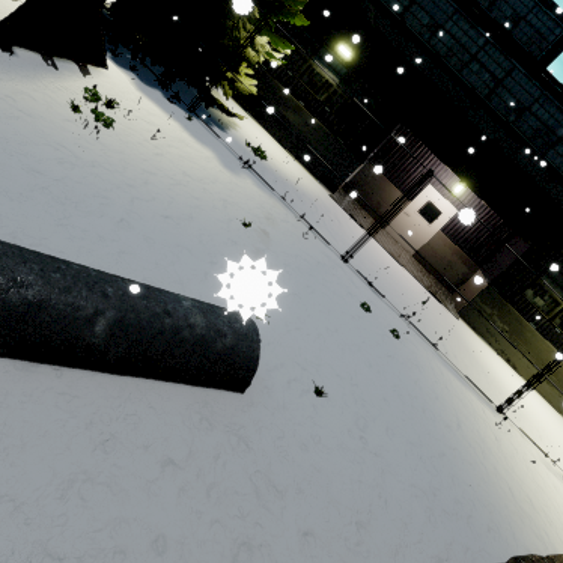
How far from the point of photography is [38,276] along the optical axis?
4246 mm

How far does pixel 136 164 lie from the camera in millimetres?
7982

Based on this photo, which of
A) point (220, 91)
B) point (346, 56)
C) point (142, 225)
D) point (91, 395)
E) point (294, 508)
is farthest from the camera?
point (220, 91)

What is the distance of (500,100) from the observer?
1424cm

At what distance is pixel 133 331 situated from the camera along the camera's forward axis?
15.5 ft

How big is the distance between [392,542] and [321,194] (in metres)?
11.2

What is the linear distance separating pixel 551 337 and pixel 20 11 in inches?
664

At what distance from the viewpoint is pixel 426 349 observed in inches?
454

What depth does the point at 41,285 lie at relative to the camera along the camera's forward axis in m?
4.23

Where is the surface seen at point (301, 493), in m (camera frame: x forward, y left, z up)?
(5.36, -0.25, -2.11)

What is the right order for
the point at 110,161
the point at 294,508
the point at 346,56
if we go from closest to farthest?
1. the point at 294,508
2. the point at 110,161
3. the point at 346,56

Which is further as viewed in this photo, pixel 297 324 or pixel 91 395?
pixel 297 324

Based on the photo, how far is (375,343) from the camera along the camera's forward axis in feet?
31.4

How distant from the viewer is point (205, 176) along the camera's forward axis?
9.66m

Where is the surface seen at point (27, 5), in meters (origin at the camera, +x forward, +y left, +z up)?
(7.22, 3.78, 4.17)

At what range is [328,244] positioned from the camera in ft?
39.1

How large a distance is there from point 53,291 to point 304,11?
1423 cm

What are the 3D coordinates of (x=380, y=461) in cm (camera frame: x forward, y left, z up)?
(678, -136, -235)

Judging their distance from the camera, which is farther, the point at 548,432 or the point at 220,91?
the point at 220,91

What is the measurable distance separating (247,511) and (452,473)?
4.55 m

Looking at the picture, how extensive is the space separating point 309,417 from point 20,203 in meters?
4.13

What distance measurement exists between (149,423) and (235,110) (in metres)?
12.9

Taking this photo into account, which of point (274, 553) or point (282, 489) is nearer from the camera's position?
point (274, 553)
